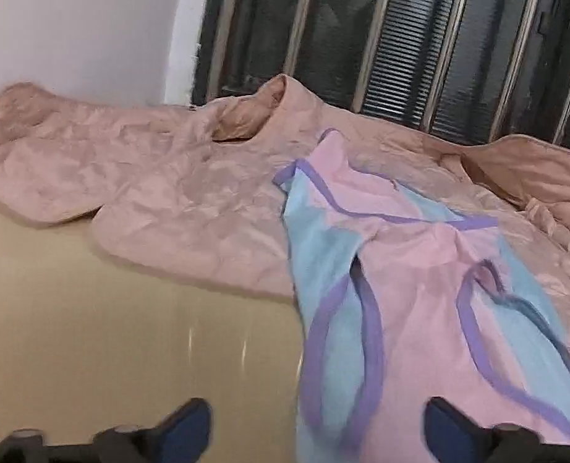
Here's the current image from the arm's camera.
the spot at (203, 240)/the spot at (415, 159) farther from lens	the spot at (415, 159)
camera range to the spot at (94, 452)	8.3 cm
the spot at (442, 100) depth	82.7 cm
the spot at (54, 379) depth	21.9 cm
